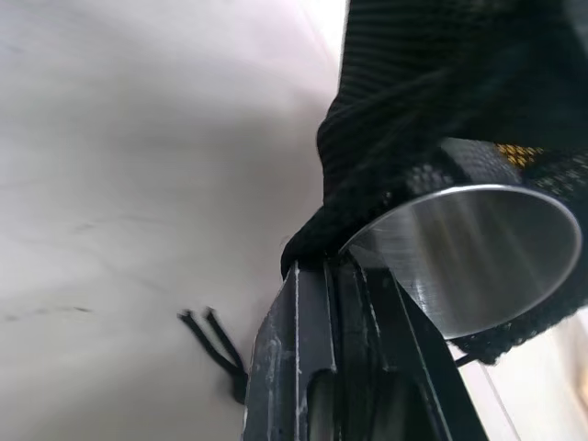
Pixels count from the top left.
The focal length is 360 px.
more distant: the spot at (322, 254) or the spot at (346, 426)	The spot at (322, 254)
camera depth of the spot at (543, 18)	6 centimeters
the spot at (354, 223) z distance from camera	8 centimeters
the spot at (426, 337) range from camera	6 centimeters
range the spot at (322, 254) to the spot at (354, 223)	1 centimeter
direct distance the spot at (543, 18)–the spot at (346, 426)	8 centimeters
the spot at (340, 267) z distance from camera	8 centimeters
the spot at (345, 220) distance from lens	8 centimeters
